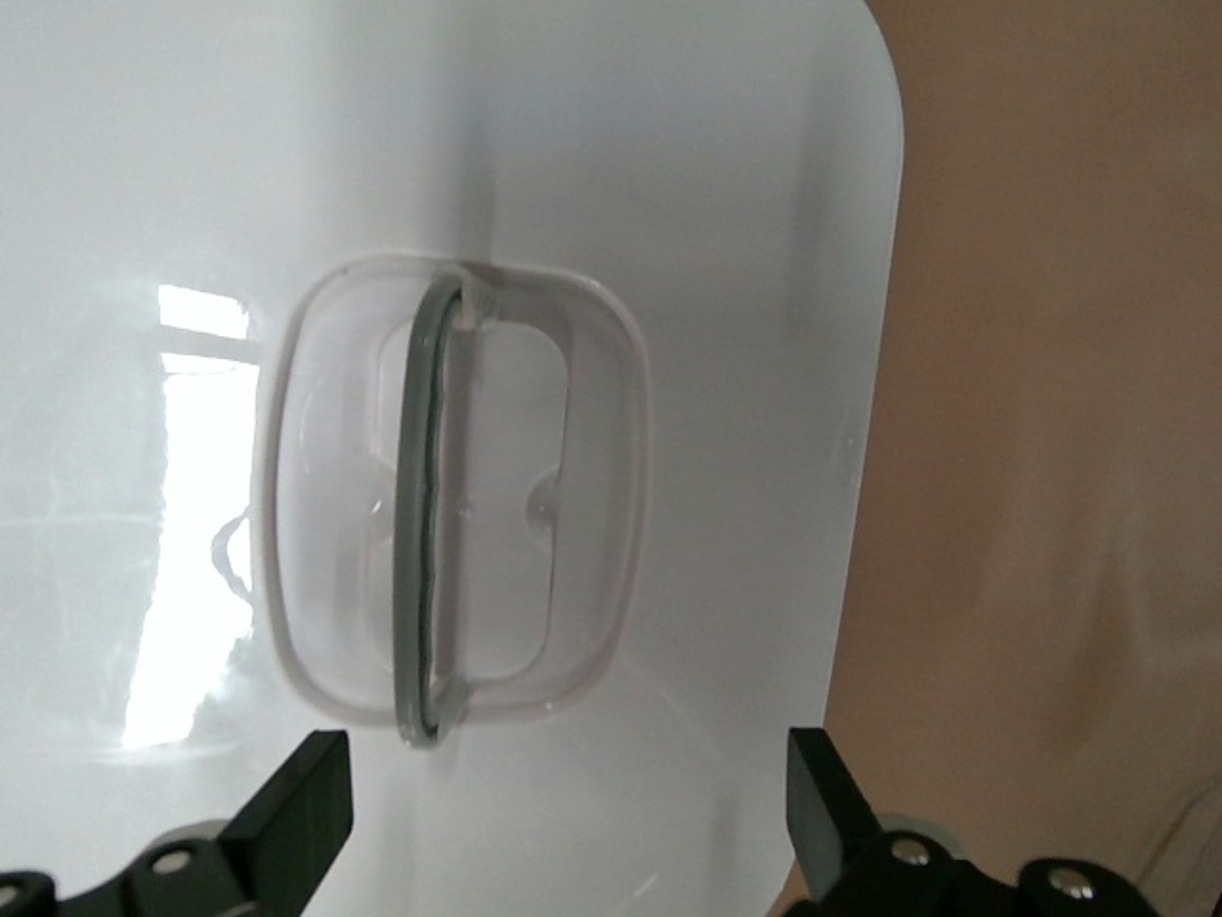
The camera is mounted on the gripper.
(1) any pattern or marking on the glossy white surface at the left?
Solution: It has a bright, window-like reflection with a dark line across its upper part.
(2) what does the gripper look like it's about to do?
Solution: possibly grasp a handle
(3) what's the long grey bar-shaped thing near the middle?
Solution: looks like a handle
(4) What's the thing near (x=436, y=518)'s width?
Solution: About 12.7 centimeters.
